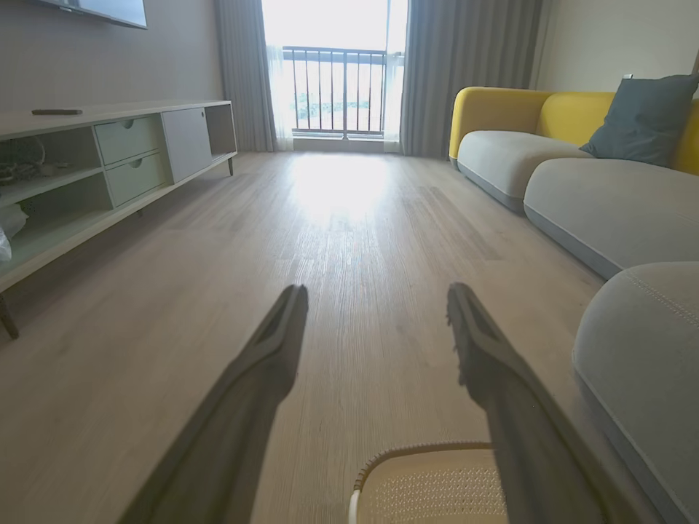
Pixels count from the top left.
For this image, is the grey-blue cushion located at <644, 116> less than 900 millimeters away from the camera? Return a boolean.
False
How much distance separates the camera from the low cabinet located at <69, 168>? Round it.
Roughly 120 centimeters
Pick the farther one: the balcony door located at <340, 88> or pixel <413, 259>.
The balcony door located at <340, 88>
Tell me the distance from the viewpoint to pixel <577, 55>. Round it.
Roughly 258 centimeters
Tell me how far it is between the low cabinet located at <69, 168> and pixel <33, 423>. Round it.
Roughly 81 centimeters
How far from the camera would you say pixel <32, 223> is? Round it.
Roughly 121 centimeters
